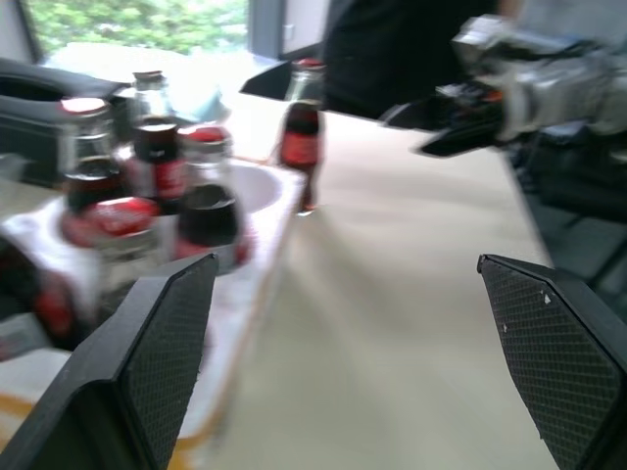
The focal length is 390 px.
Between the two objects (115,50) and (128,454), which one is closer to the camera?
(128,454)

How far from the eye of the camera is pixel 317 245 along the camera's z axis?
0.428m

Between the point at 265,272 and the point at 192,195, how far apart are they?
0.068 meters

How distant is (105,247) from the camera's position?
7.31 inches

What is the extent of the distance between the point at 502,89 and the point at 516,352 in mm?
347

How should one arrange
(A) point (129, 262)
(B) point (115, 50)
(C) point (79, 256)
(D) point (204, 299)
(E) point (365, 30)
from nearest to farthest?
(D) point (204, 299) < (A) point (129, 262) < (C) point (79, 256) < (B) point (115, 50) < (E) point (365, 30)

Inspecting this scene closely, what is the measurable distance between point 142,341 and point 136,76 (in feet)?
0.926

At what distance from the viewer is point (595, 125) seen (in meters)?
0.373

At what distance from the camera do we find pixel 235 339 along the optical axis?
215 mm

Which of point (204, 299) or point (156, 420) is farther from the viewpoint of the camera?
point (204, 299)

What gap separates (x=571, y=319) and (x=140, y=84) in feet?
1.019

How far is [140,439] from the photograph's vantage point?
6.1 centimetres

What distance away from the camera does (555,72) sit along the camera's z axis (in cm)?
34.9

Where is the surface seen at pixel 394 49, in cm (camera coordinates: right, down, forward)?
(18.6, -43.0, 87.9)

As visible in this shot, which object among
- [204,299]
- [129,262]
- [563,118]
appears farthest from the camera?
[563,118]

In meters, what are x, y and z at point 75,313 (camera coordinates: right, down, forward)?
(-0.131, 0.043, 0.212)

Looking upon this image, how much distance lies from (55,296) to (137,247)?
0.055m

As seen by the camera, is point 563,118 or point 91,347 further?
point 563,118

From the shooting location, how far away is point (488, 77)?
1.209 feet

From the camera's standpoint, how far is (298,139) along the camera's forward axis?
41.4 centimetres

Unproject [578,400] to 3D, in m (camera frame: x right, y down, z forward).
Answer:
(0.045, 0.028, 0.065)

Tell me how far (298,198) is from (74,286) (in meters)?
0.177

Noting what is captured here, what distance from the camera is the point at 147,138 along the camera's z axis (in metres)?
0.307
